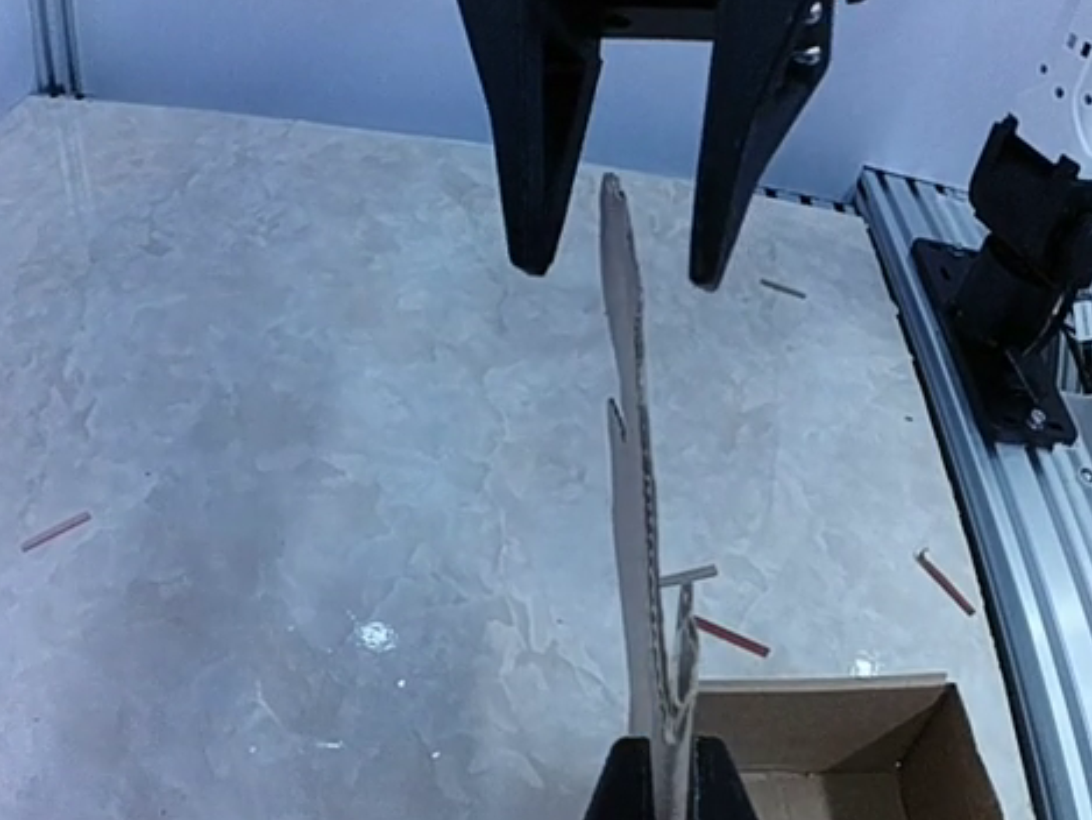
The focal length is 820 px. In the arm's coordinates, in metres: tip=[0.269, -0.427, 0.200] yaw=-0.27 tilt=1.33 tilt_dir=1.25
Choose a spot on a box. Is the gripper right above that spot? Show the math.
Box: pixel (867, 779)
Going straight down, the gripper lands: below the image
Gap right in the image ~ 0.112 m
Gap up in the image ~ 0.066 m
Image right, in the arm's axes = (cos(yaw), sin(yaw)) = (cos(-0.27), sin(-0.27)) = (0.964, -0.267)
Image up, in the arm's axes = (-sin(yaw), cos(yaw)) = (0.267, 0.964)
Move = gap right * image right + gap up * image up = 0.112 * (0.964, -0.267) + 0.066 * (0.267, 0.964) = (0.126, 0.034) m
Target = tip + move = (0.269, -0.427) + (0.126, 0.034) = (0.395, -0.393) m
Length of the move = sqrt(0.126**2 + 0.034**2) = 0.131 m
Lined up (within 0.02 m)? 0.131 >= 0.02, so no
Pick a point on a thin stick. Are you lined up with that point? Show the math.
Thin stick: pixel (33, 543)
Going straight down, the gripper lands: below the image
Gap right in the image ~ -0.234 m
Gap up in the image ~ 0.123 m
Image right, in the arm's axes = (cos(yaw), sin(yaw)) = (cos(-0.27), sin(-0.27)) = (0.964, -0.267)
Image up, in the arm's axes = (-sin(yaw), cos(yaw)) = (0.267, 0.964)
Move = gap right * image right + gap up * image up = -0.234 * (0.964, -0.267) + 0.123 * (0.267, 0.964) = (-0.193, 0.181) m
Target = tip + move = (0.269, -0.427) + (-0.193, 0.181) = (0.076, -0.246) m
Length of the move = sqrt((-0.193)**2 + 0.181**2) = 0.265 m
Lined up (within 0.02 m)? 0.265 >= 0.02, so no
